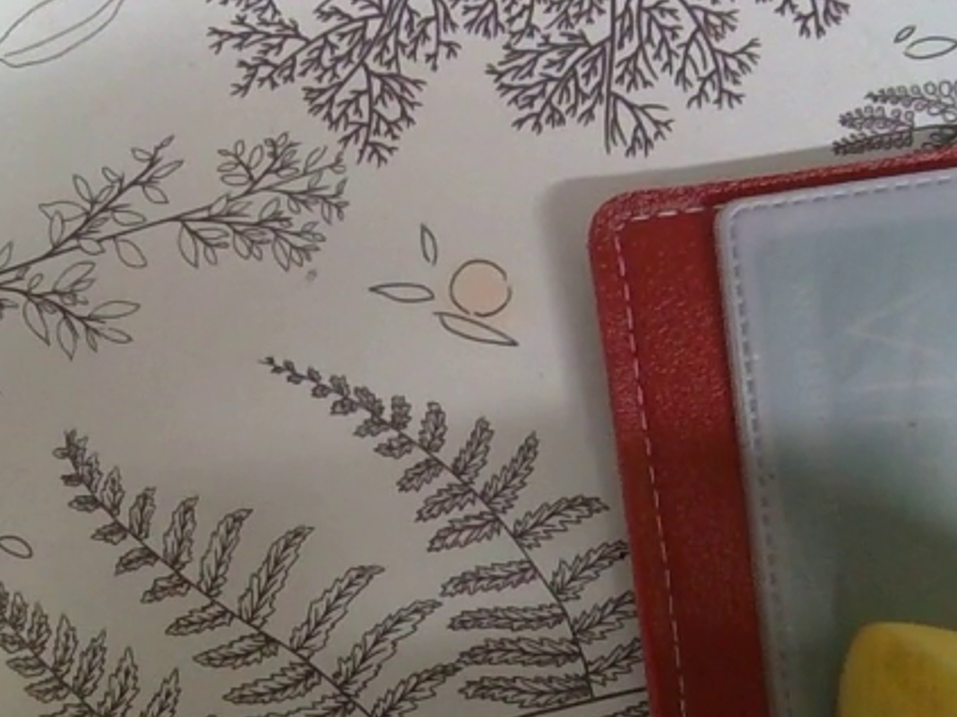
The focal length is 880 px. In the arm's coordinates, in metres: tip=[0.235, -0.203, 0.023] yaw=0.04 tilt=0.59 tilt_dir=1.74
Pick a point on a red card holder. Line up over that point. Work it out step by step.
Red card holder: pixel (652, 240)
Where the gripper would land: (431, 648)
Error right in the picture ≈ 0.027 m
Error up in the picture ≈ 0.046 m
Picture right, in the arm's axes = (cos(yaw), sin(yaw)) = (cos(0.04), sin(0.04)) = (0.999, 0.040)
Picture up, in the arm's axes = (-sin(yaw), cos(yaw)) = (-0.040, 0.999)
Move = error right × picture right + error up × picture up = 0.027 × (0.999, 0.040) + 0.046 × (-0.040, 0.999) = (0.025, 0.047) m
Target = tip + move = (0.235, -0.203) + (0.025, 0.047) = (0.260, -0.156) m
Length of the move = √(0.025² + 0.047²) = 0.053 m
Lined up to begin with (within 0.02 m)? 0.053 ≥ 0.02, so no
